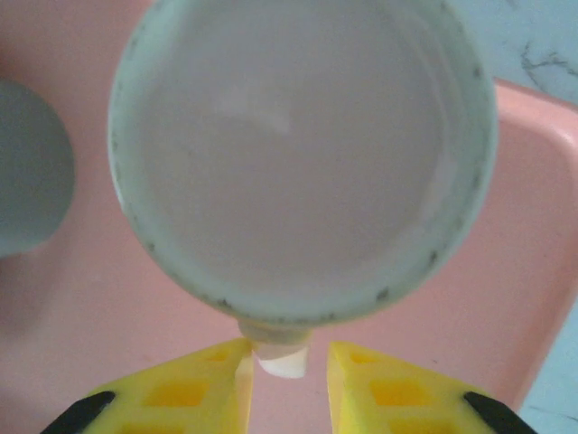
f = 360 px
| required lateral move for the pink tray at column 533, row 226 | right |
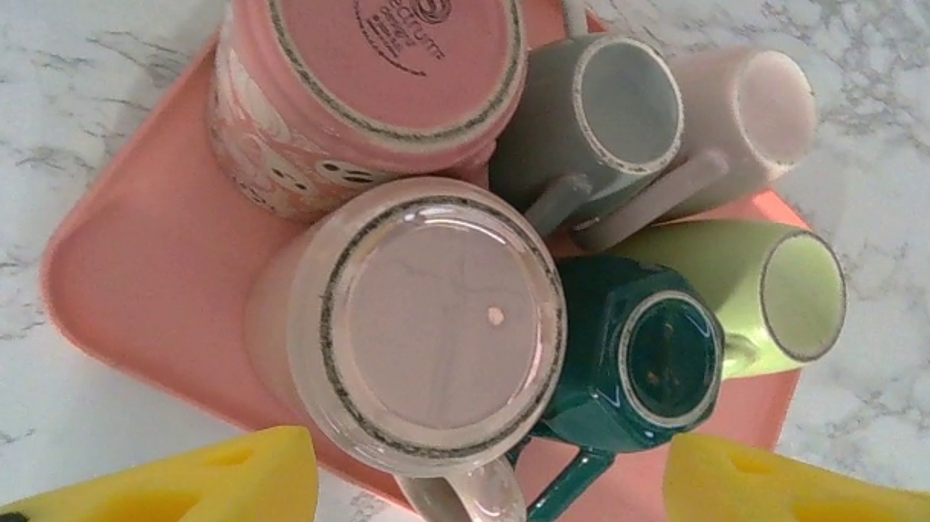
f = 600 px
| required lateral move for the grey-green mug at column 596, row 112 | right |
